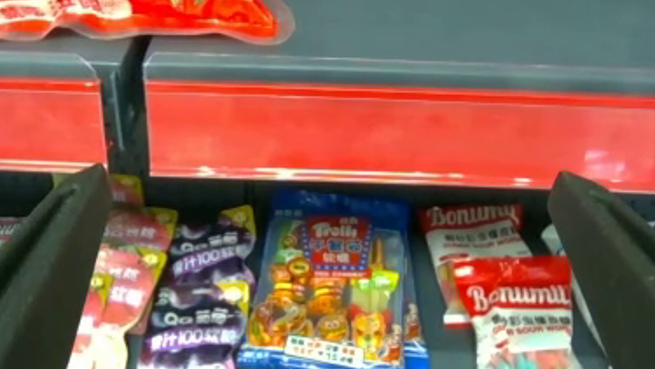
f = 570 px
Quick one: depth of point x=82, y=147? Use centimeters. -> 24.7 centimeters
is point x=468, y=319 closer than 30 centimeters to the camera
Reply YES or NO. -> NO
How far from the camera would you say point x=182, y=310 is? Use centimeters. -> 54.1 centimeters
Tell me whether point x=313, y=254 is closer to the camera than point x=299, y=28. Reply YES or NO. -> NO
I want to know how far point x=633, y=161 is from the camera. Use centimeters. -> 25.3 centimeters
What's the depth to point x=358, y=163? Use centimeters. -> 25.0 centimeters
